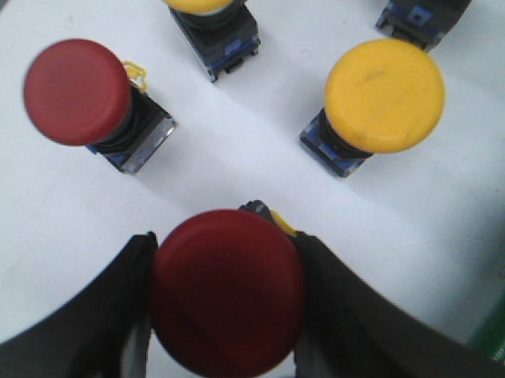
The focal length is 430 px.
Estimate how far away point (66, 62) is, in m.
0.152
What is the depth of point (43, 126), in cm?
15.1
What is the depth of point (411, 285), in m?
0.206
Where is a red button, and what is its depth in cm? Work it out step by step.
Pixel: (77, 92)
Edges: (24, 92), (129, 92)
Size in the image = 129 − 24 = 105 px
Real size ≈ 3.7 cm
Depth = focal length × real size ÷ size in the image = 430 × 3.7 ÷ 105 = 15.2 cm
